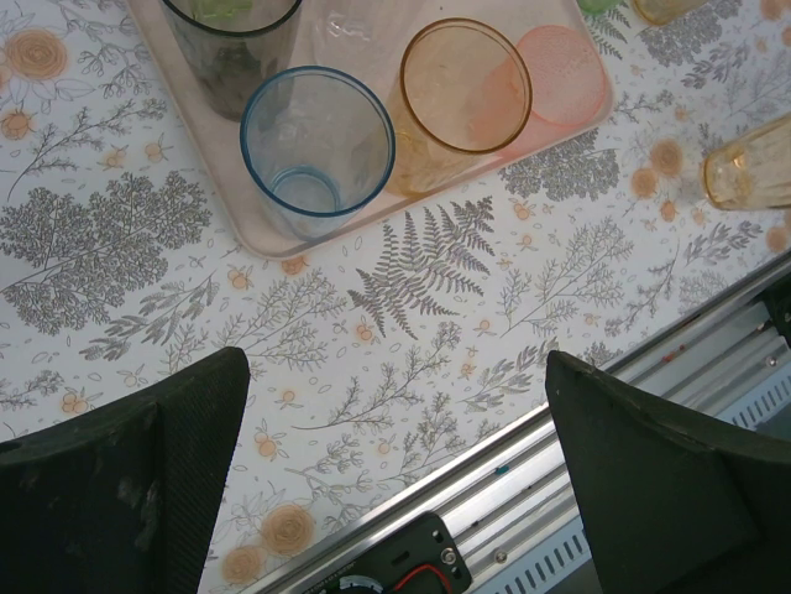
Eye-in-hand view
Does the tray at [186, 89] lie on the left-hand or right-hand side of the gripper?
a: left
b: right

a

How far ahead along the tool axis is the tray from the TCP?
a: 44.7 centimetres
b: 18.0 centimetres
c: 28.4 centimetres

c

